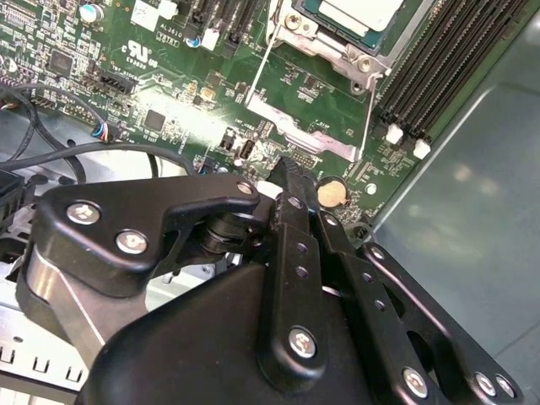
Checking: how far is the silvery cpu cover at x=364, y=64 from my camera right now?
Measured from the camera, the silvery cpu cover at x=364, y=64 is 18.6cm away.

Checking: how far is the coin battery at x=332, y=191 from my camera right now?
Measured from the camera, the coin battery at x=332, y=191 is 22.4cm away.

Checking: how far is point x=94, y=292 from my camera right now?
Measured from the camera, point x=94, y=292 is 6.7cm away.

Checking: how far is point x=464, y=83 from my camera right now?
Measured from the camera, point x=464, y=83 is 19.4cm away.

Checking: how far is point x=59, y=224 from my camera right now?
Measured from the camera, point x=59, y=224 is 6.4cm away.

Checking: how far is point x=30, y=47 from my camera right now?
Measured from the camera, point x=30, y=47 is 18.5cm away.

